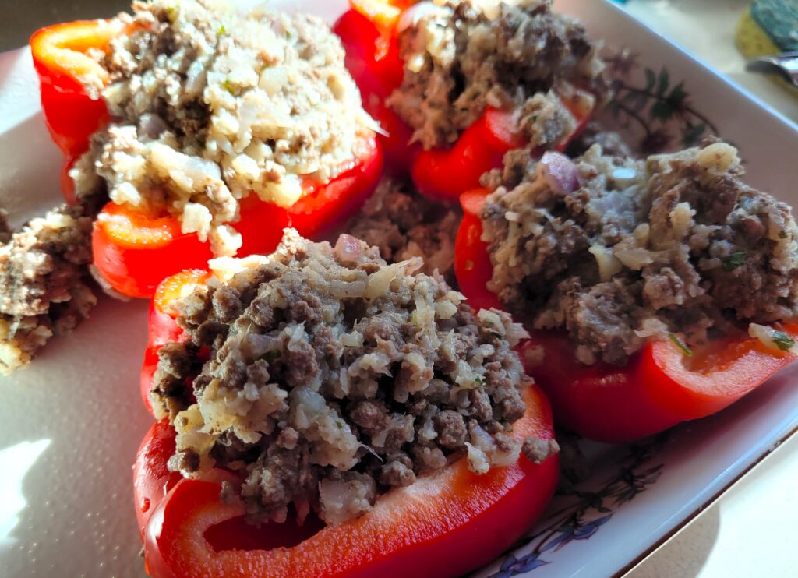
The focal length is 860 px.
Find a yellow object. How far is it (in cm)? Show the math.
Location: (753, 38)
Edge pixels: (739, 21), (766, 55)
Size in pixels = sqrt((766 - 739)^2 + (55 - 21)^2) = 43 px
Actual size: about 1.8 cm
Depth = focal length * actual size / size in pixels = 860 * 1.8 / 43 = 36.0 cm
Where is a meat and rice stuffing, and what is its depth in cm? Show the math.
Location: (336, 379)
Edge pixels: (157, 376), (527, 382)
Size in pixels = sqrt((527 - 157)^2 + (382 - 376)^2) = 370 px
Actual size: about 7.5 cm
Depth = focal length * actual size / size in pixels = 860 * 7.5 / 370 = 17.4 cm
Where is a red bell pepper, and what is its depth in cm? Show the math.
Location: (160, 235)
Edge pixels: (42, 106), (320, 235)
Size in pixels = sqrt((320 - 42)^2 + (235 - 106)^2) = 306 px
Actual size: about 7.9 cm
Depth = focal length * actual size / size in pixels = 860 * 7.9 / 306 = 22.2 cm
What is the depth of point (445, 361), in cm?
18.1
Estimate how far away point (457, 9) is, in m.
0.242
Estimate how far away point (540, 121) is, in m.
0.227
